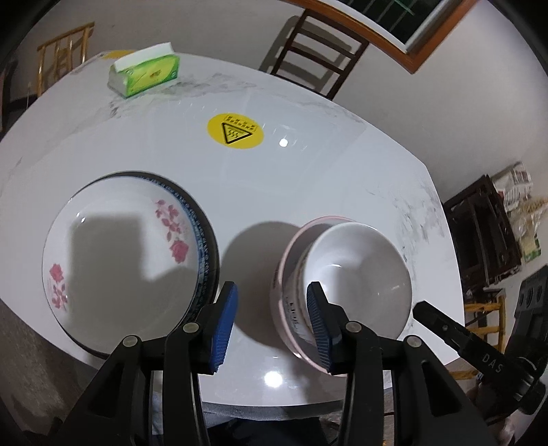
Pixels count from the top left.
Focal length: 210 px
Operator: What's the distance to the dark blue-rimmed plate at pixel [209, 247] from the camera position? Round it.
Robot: Maybe 20 cm.
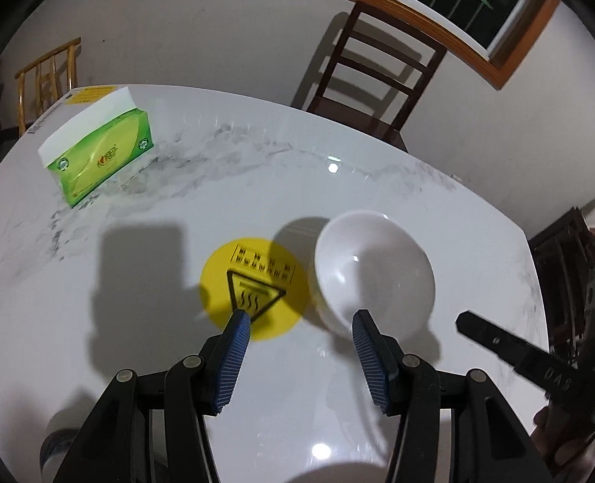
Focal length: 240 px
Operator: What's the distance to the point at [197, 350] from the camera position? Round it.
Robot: Maybe 17 cm.
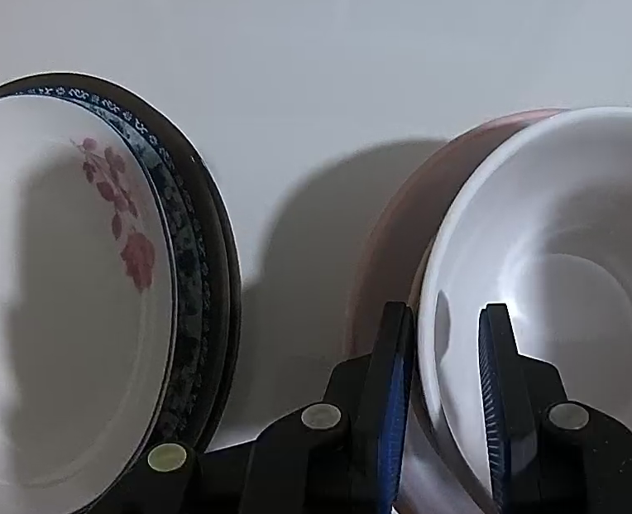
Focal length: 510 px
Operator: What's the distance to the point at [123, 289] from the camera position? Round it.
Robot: Maybe 20 cm.
